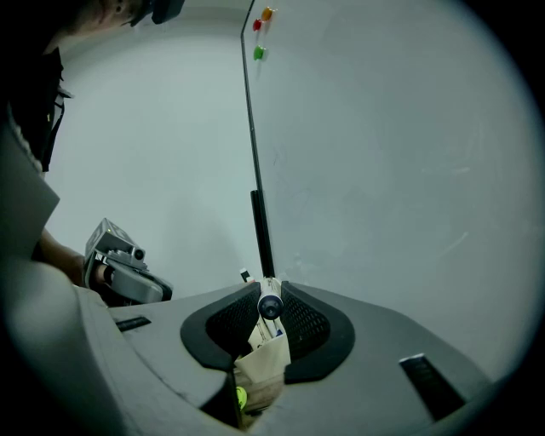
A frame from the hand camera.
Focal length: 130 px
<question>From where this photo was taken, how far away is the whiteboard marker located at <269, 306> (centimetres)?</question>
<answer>Close to 9.1cm.</answer>
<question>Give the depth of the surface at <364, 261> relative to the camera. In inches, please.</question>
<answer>Roughly 2.5in from the viewpoint.</answer>
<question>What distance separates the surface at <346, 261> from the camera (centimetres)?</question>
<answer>Around 7.6cm.</answer>
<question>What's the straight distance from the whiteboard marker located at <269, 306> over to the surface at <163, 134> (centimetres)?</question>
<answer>My estimate is 75.4cm.</answer>
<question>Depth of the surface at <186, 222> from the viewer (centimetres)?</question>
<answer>The surface at <186, 222> sits about 33.8cm away.</answer>
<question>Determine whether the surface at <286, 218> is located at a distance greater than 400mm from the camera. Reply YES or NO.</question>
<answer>NO</answer>
